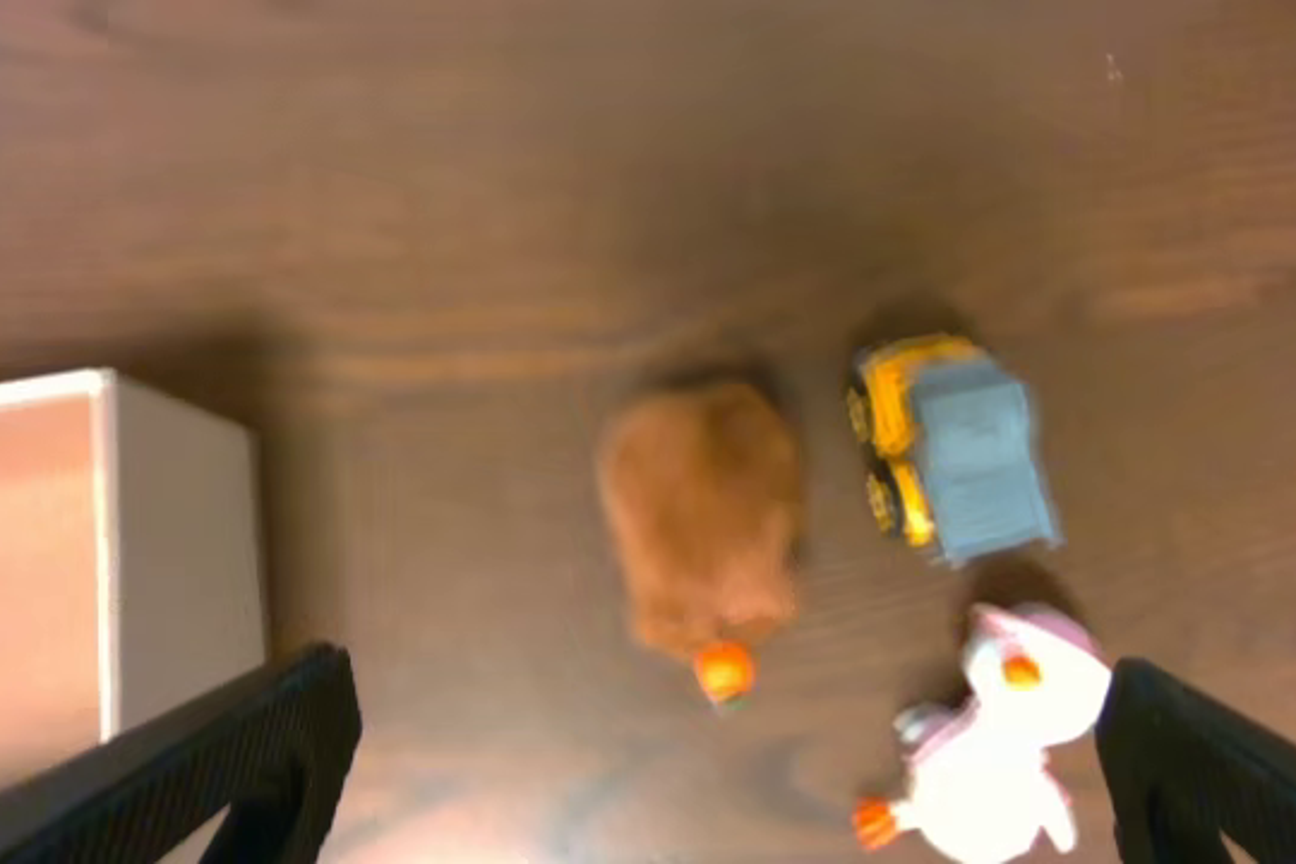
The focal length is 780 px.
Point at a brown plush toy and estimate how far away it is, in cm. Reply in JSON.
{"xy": [699, 454], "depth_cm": 29.3}
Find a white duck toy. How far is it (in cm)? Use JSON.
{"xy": [987, 795], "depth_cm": 31.4}
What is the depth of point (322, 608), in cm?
35.9
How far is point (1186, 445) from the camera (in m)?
0.39
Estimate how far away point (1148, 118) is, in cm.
43.5
